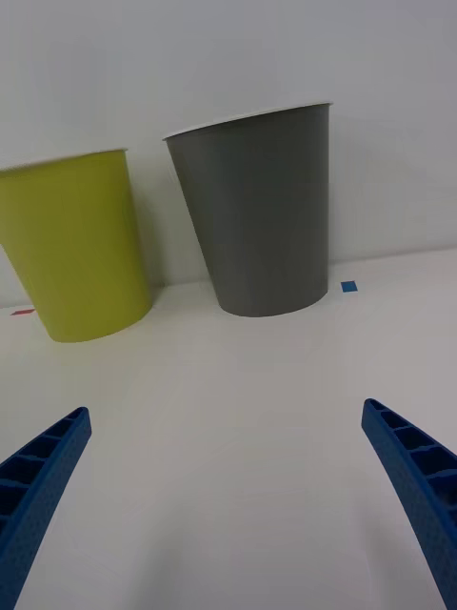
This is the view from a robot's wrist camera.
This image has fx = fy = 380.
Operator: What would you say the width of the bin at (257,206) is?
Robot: 16.6 centimeters
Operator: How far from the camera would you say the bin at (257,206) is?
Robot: 41.1 centimeters
